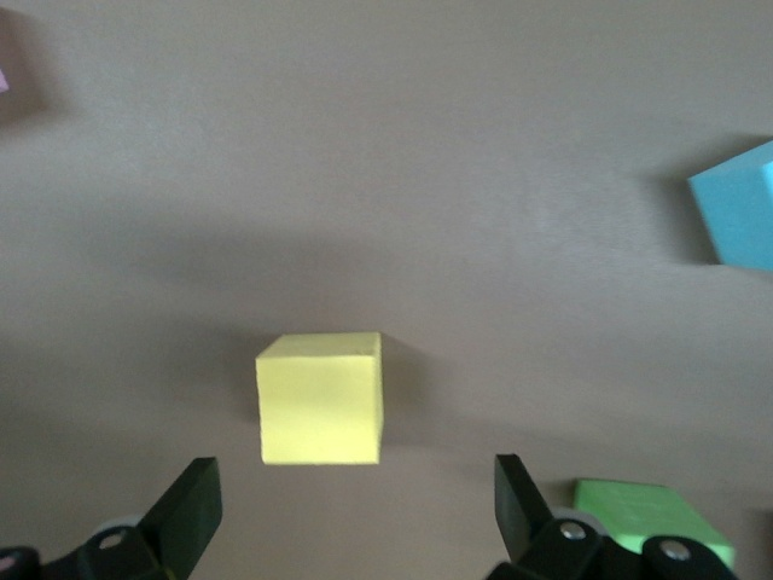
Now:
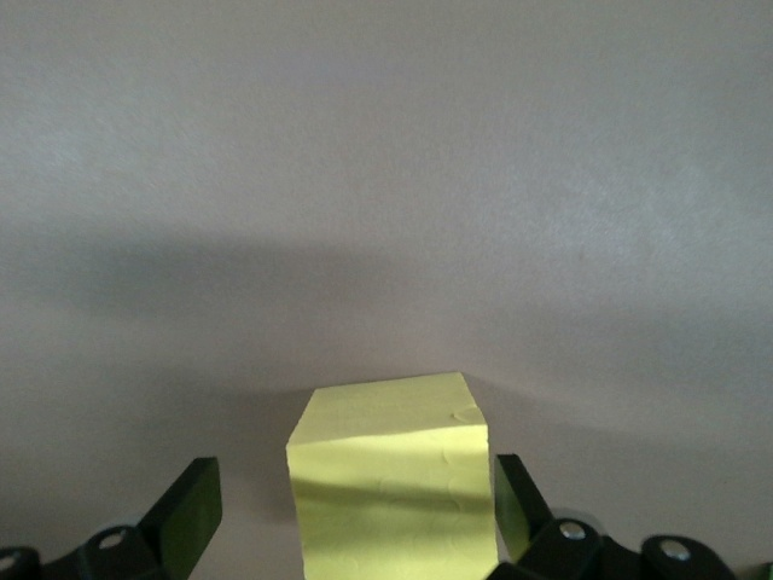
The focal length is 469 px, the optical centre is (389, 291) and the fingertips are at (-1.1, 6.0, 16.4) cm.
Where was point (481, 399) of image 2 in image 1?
[390, 350]
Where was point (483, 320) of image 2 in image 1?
[398, 298]
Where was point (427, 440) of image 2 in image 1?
[339, 362]
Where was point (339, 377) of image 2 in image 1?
[300, 328]
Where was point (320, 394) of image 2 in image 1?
[285, 337]
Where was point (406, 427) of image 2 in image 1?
[329, 354]
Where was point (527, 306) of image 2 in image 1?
[427, 291]
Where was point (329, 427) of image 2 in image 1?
[284, 351]
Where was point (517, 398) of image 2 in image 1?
[416, 353]
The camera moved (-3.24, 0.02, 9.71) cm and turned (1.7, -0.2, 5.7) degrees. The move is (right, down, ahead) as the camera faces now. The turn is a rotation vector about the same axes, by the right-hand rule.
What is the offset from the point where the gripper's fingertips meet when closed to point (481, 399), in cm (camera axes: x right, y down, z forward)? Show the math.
In image 1: (390, 350)
Lens distortion: small
With the camera's turn undone = (390, 350) rotated by (-1.7, 0.2, -5.7) degrees = (398, 364)
Disparity in x = 398 - 481 = -83 px
Pixels from centre = 398 - 389 = 9 px
Depth = (focal length * move right - pixels from centre * move ahead) / disparity = (469 * (-3.24) - 9 * 9.71) / (-83) = (-1519.56 - 87.39) / (-83) = -1606.95 / (-83) = 19.4 cm
Right of the camera = (x - centre x) * depth / focal length = (481 - 389) * 19.4 / 469 = 3.8 cm
Down from the camera = (y - centre y) * depth / focal length = (399 - 291) * 19.4 / 469 = 4.5 cm
From the fingertips = (right, down, depth) - fingertips = (3.8, 4.5, 19.4) - (-1.1, 6.0, 16.4) = (4.9, -1.5, 3.0) cm
Between the fingers? no
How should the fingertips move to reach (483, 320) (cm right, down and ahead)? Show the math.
In image 1: (398, 298)
Lens distortion: small
With the camera's turn undone = (398, 298) rotated by (-1.7, 0.2, -5.7) degrees = (401, 311)
Disparity in x = 401 - 483 = -82 px
Pixels from centre = 401 - 389 = 12 px
Depth = (focal length * move right - pixels from centre * move ahead) / disparity = (469 * (-3.24) - 12 * 9.71) / (-82) = (-1519.56 - 116.52) / (-82) = -1636.08 / (-82) = 20.0 cm
Right of the camera = (x - centre x) * depth / focal length = (483 - 389) * 20.0 / 469 = 4.0 cm
Down from the camera = (y - centre y) * depth / focal length = (320 - 291) * 20.0 / 469 = 1.2 cm
From the fingertips = (right, down, depth) - fingertips = (4.0, 1.2, 20.0) - (-1.1, 6.0, 16.4) = (5.1, -4.8, 3.6) cm
Between the fingers? no
